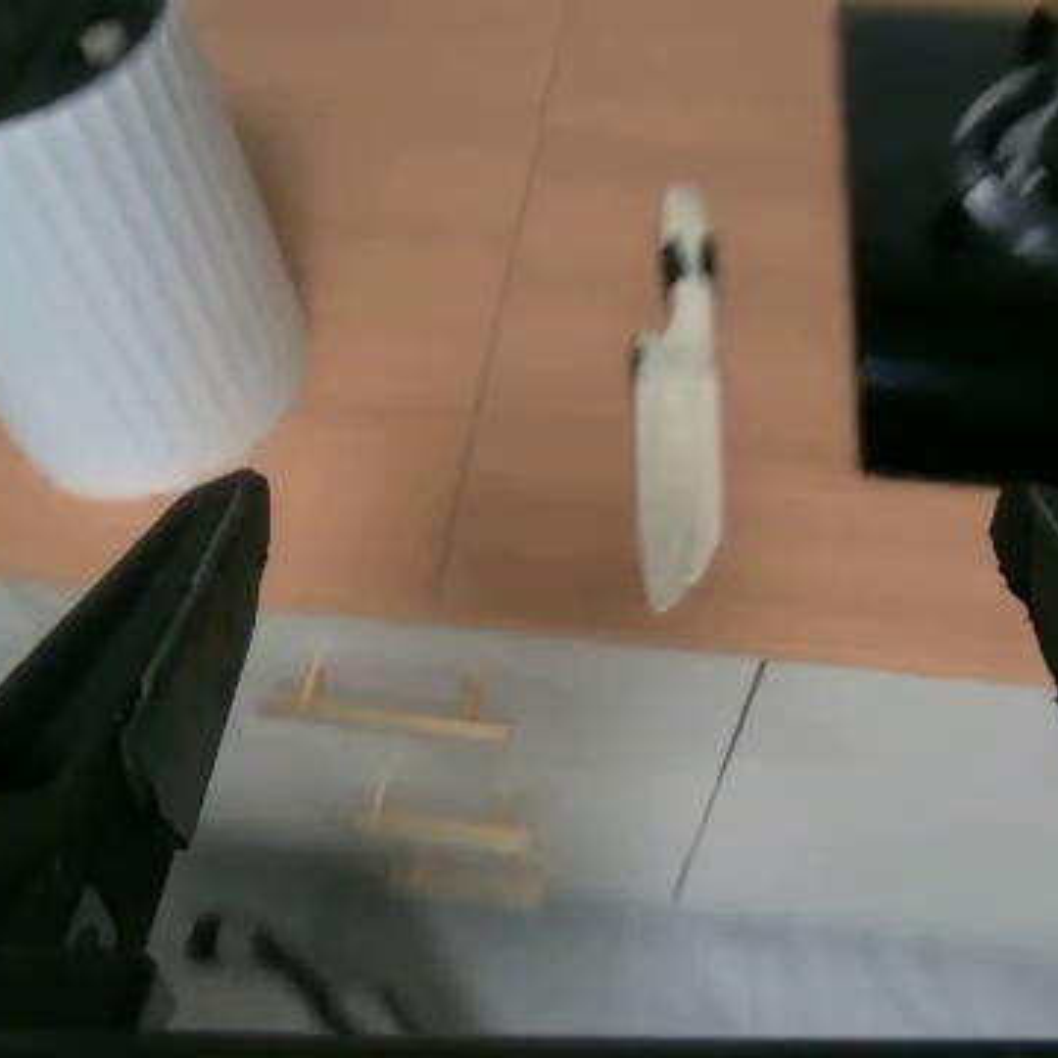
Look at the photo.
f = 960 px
Q1. narrower than 2 centimetres, the knife? Write 1 for yes and 0 for no.
A1. 0

Q2. the knife vs the holder, which is further away
A2. the knife

